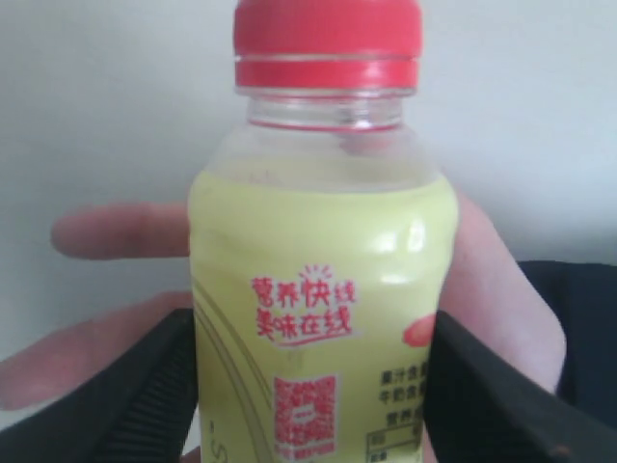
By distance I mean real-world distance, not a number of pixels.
The point at (287, 359) and the point at (128, 29) are 187mm apart.
From the look of it, the point at (128, 29) is 216mm from the camera.
The estimated distance from the point at (606, 66) to the point at (99, 449) is 255mm.
The distance from the point at (374, 322) to the point at (348, 337) is 5mm.
The point at (140, 18) has a depth from the camera of 216mm.
Seen from the camera, the point at (606, 66) lies at a depth of 226mm.
The estimated depth of the point at (348, 337) from the camera is 86mm.
The distance between the lens and the point at (374, 322) is 86mm.
